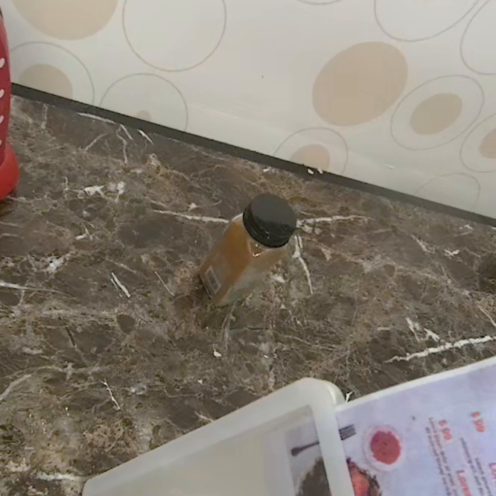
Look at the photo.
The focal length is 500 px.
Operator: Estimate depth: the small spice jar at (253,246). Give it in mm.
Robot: 407 mm.
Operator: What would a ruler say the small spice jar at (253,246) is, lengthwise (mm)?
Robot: 106 mm.
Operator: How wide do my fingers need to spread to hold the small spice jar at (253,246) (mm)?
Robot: 51 mm.
